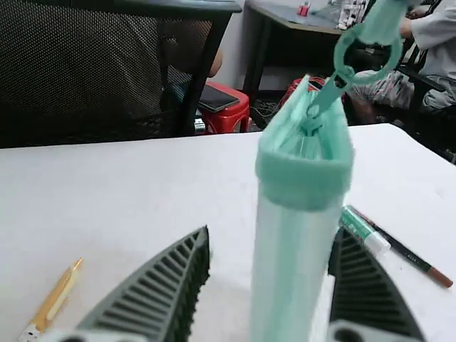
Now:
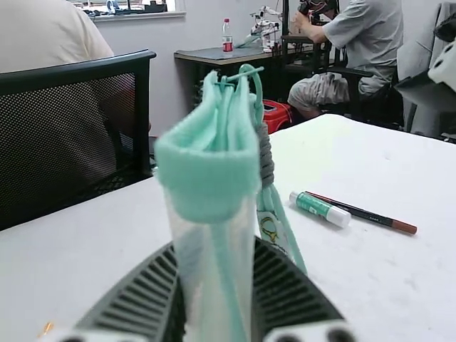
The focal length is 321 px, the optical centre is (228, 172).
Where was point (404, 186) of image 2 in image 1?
[451, 233]
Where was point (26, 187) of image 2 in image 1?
[76, 103]
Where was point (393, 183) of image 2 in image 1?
[441, 226]
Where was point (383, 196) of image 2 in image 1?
[427, 236]
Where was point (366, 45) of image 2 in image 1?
[451, 55]
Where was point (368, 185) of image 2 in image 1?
[414, 219]
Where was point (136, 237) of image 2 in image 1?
[171, 194]
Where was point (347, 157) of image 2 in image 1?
[400, 180]
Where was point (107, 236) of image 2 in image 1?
[145, 183]
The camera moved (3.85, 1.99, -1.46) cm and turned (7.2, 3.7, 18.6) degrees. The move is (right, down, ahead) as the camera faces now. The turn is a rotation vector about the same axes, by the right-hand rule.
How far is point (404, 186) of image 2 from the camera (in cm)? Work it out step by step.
In image 1: (451, 233)
Lens distortion: small
With the camera's turn undone = (451, 233) rotated by (-7.2, -3.7, -18.6) degrees = (439, 201)
Shift in x = 439 − 404 = 35 px
Pixels from centre = 439 − 228 = 211 px
Depth = (focal length × move right − pixels from centre × move ahead) / shift = (321 × 3.85 − 211 × (-1.46)) / 35 = (1235.85 − (-308.06)) / 35 = 1543.91 / 35 = 44.1 cm
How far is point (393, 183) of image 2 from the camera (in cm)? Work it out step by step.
In image 1: (441, 226)
Lens distortion: small
With the camera's turn undone = (441, 226) rotated by (-7.2, -3.7, -18.6) degrees = (428, 198)
Shift in x = 428 − 393 = 35 px
Pixels from centre = 428 − 228 = 200 px
Depth = (focal length × move right − pixels from centre × move ahead) / shift = (321 × 3.85 − 200 × (-1.46)) / 35 = (1235.85 − (-292)) / 35 = 1527.85 / 35 = 43.7 cm
